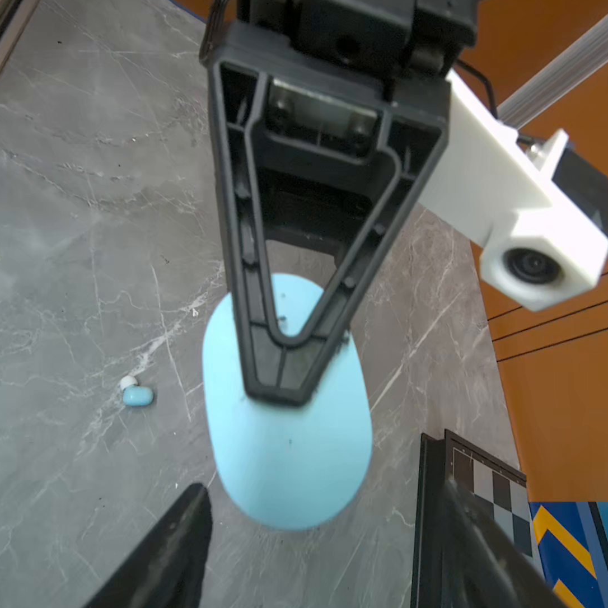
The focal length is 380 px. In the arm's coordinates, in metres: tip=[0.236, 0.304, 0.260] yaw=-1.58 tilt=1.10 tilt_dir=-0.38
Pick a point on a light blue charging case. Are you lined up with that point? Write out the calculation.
Light blue charging case: pixel (291, 453)
Spot straight below the gripper: (321, 500)
Error right in the picture ≈ -0.012 m
Error up in the picture ≈ 0.009 m
Picture right, in the arm's axes = (cos(yaw), sin(yaw)) = (cos(-1.58), sin(-1.58)) = (-0.009, -1.000)
Picture up, in the arm's axes = (-sin(yaw), cos(yaw)) = (1.000, -0.009)
Move = error right · picture right + error up · picture up = -0.012 · (-0.009, -1.000) + 0.009 · (1.000, -0.009) = (0.009, 0.012) m
New position = tip + move = (0.236, 0.304) + (0.009, 0.012) = (0.245, 0.316) m
Length of the move = √(0.009² + 0.012²) = 0.015 m
Lined up (within 0.02 m)? 0.015 < 0.02, so yes
